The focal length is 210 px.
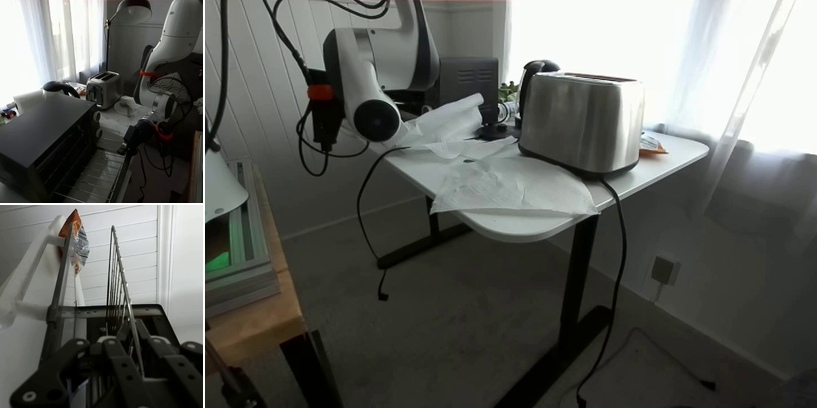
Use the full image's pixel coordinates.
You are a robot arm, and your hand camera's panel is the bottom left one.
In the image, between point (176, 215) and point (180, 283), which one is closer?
point (176, 215)

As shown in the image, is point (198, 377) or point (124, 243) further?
point (124, 243)

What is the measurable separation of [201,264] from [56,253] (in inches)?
38.83

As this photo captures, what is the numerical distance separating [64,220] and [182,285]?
2.940ft

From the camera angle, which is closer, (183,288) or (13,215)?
(13,215)

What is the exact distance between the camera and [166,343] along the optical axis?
128 millimetres

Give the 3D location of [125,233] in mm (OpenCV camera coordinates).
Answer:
(126, -386, 1100)

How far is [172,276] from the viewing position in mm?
1203

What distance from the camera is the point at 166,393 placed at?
0.088m

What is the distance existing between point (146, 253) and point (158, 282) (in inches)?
7.32

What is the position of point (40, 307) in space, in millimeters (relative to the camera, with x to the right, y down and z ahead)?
(-47, 1, 158)

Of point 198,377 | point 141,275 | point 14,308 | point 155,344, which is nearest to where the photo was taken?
point 198,377

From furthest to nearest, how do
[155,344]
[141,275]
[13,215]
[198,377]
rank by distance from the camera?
[141,275], [13,215], [155,344], [198,377]

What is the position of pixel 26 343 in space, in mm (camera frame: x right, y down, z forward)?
(-85, 42, 229)

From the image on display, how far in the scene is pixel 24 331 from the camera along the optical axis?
0.750 feet

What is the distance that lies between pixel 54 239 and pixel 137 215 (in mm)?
890

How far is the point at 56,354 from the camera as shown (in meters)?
0.111

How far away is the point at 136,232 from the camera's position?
3.600ft

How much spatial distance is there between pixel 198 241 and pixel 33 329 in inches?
43.19

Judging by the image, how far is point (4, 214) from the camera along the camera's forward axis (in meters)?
1.020

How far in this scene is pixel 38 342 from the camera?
0.888 feet

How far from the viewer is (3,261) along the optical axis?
1159mm

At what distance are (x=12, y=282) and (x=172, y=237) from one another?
1076 mm
